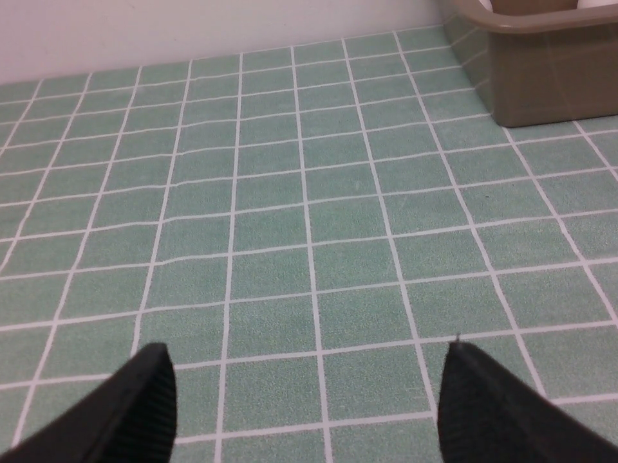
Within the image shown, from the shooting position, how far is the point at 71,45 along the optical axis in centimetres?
57.6

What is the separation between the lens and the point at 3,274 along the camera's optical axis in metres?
0.371

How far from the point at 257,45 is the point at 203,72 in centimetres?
7.0

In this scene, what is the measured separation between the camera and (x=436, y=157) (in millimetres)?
403

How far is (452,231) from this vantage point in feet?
1.139

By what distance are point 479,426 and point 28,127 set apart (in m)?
0.515

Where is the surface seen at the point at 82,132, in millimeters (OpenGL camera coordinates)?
(-193, 85, -493)

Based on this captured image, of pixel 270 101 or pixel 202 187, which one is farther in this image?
pixel 270 101

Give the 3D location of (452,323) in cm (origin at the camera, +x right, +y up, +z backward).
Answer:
(7.3, -4.7, -29.7)

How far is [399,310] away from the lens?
307 millimetres

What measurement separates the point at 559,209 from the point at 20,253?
343mm

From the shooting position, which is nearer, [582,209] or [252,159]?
[582,209]

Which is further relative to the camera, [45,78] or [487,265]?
[45,78]

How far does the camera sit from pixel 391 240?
0.346m

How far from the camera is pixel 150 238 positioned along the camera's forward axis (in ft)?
1.229

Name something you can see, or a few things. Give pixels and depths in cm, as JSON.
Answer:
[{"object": "green coffee tablecloth", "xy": [268, 213], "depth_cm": 37.9}, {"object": "box", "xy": [582, 78], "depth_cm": 38.5}]

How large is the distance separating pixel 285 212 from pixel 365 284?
83 mm

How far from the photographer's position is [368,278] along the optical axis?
1.070 ft
